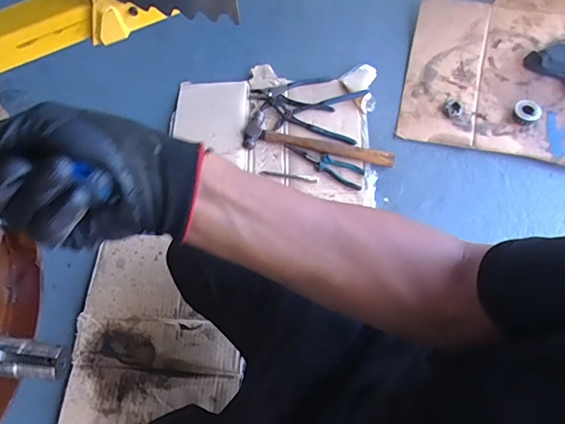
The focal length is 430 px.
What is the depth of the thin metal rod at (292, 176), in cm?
96.5
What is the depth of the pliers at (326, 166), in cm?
96.2
